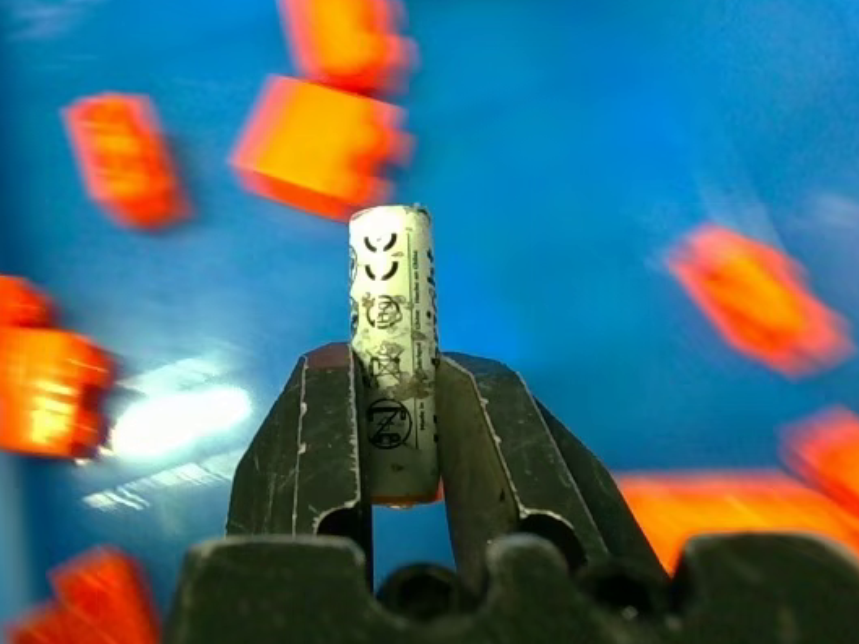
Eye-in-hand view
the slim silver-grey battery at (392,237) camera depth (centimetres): 10
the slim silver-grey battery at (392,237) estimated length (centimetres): 5
